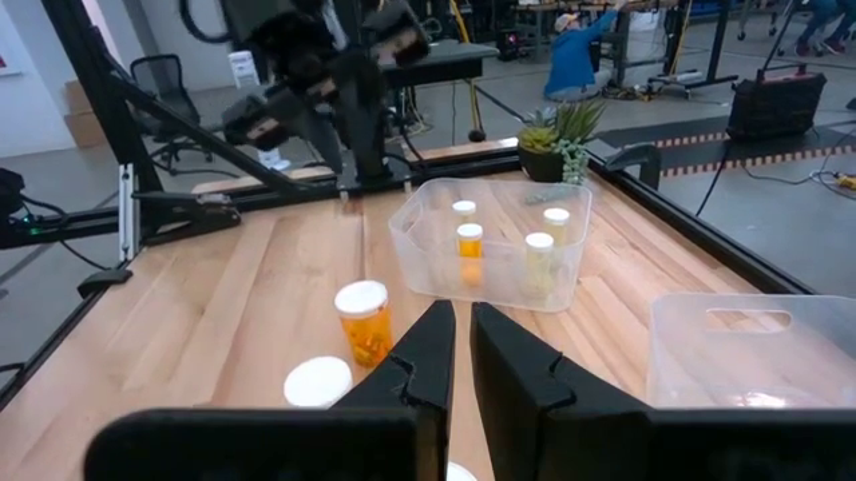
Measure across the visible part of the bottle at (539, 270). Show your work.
Physical size ≈ 6.1 cm
Opposite edges: (539, 233), (539, 295)
Size in pixels = 295 - 233 = 62 px
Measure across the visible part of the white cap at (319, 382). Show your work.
Physical size ≈ 4.6 cm
Opposite edges: (284, 382), (351, 382)
Size in pixels = 351 - 284 = 67 px
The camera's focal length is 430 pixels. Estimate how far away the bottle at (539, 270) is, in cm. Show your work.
Distance from the camera = focal length * physical size / size in pixels = 430 * 6.1 / 62 = 42.3 cm
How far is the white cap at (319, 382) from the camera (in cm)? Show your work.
Distance from the camera = focal length * physical size / size in pixels = 430 * 4.6 / 67 = 29.5 cm
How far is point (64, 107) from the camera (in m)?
4.146
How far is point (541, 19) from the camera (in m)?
4.878
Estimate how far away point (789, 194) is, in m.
2.364
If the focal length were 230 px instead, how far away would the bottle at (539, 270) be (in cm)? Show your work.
Distance from the camera = focal length * physical size / size in pixels = 230 * 6.1 / 62 = 22.6 cm
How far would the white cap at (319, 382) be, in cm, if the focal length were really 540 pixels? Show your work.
Distance from the camera = focal length * physical size / size in pixels = 540 * 4.6 / 67 = 37.1 cm
